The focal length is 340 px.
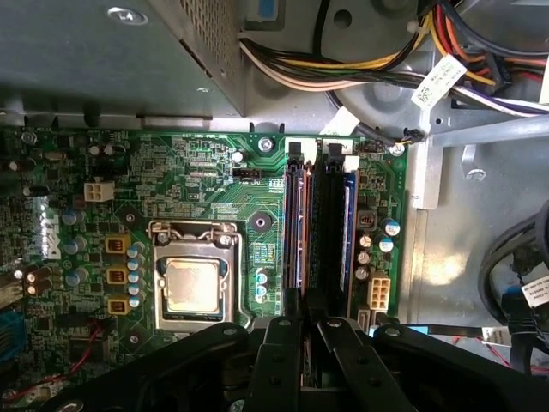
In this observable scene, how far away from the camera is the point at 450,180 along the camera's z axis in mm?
205

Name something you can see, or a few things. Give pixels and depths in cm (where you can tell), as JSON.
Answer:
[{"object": "processor socket", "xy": [194, 280], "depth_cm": 19.4}, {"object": "motherboard", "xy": [171, 172], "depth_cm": 19.0}, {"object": "cables", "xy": [438, 81]}]

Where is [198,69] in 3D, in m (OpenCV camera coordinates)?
(-0.021, -0.038, 0.091)

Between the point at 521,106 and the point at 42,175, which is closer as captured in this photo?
the point at 521,106

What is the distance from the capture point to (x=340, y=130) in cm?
18.8

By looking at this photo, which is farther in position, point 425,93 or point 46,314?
point 46,314

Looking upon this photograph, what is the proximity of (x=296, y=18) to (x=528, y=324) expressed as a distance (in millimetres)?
209

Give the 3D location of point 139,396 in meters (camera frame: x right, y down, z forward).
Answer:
(-0.031, 0.042, 0.075)

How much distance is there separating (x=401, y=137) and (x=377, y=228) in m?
0.054

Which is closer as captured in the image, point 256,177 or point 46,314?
point 256,177

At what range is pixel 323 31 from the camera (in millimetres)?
187

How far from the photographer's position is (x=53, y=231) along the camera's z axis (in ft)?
0.643

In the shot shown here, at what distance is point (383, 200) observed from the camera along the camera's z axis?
0.626ft

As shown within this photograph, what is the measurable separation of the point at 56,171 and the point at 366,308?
19.2cm

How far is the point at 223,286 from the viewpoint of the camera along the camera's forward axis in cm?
19.5

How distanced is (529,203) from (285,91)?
0.541ft

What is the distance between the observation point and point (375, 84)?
19.2 centimetres

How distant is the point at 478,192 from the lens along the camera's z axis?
0.676ft
